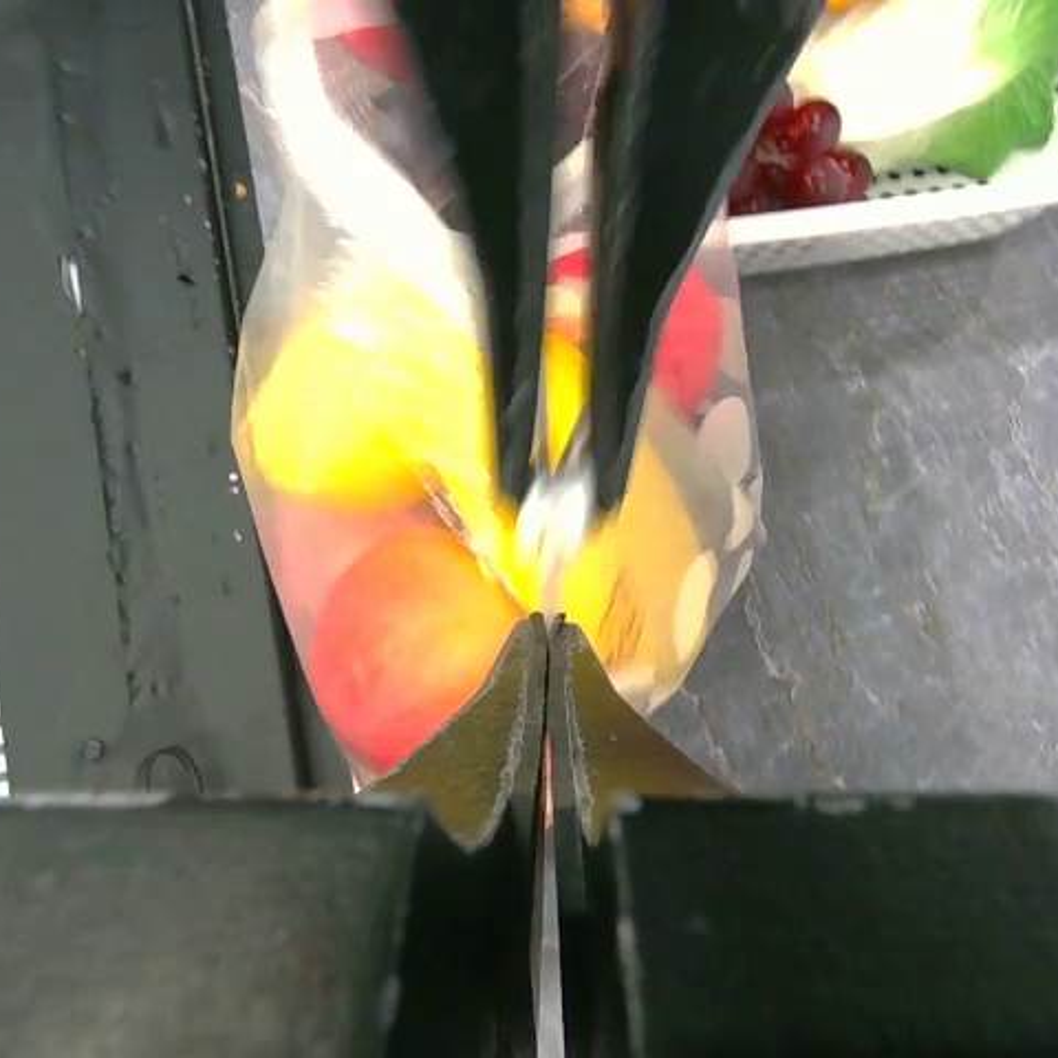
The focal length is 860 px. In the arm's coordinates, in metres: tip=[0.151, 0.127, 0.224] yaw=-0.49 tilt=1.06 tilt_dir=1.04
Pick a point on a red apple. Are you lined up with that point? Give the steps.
Red apple: at (415, 627)
Where the gripper would land if it went straight down: (521, 682)
Offset right in the image ≈ -0.028 m
Offset up in the image ≈ 0.009 m
Image right, in the arm's axes = (cos(yaw), sin(yaw)) = (cos(-0.49), sin(-0.49)) = (0.882, -0.471)
Image up, in the arm's axes = (-sin(yaw), cos(yaw)) = (0.471, 0.882)
Move = offset right × image right + offset up × image up = -0.028 × (0.882, -0.471) + 0.009 × (0.471, 0.882) = (-0.020, 0.021) m
Target = tip + move = (0.151, 0.127) + (-0.020, 0.021) = (0.131, 0.148) m
Distance to move = √((-0.020)² + 0.021²) = 0.029 m
Lined up (within 0.02 m)? 0.029 ≥ 0.02, so no
